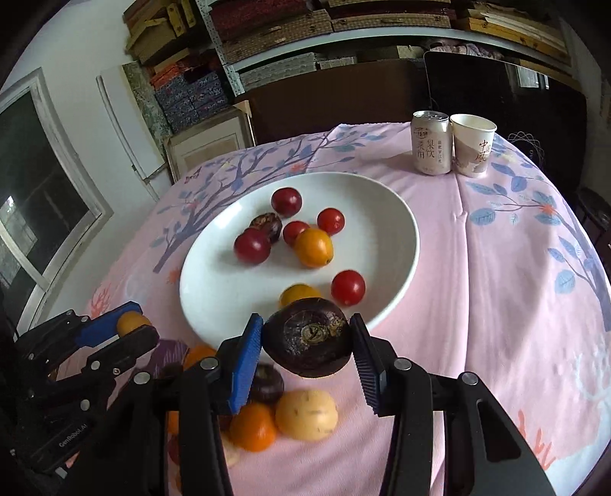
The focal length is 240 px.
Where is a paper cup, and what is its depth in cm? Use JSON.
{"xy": [474, 133], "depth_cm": 21.8}
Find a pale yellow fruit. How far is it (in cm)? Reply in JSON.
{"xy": [306, 414], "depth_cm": 12.7}
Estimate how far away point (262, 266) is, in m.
0.26
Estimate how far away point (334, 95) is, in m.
0.87
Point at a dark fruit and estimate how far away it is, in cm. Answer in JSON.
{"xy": [306, 336], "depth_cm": 10.7}
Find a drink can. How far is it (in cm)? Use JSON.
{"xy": [431, 131], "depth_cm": 25.1}
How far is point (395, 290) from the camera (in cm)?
16.9
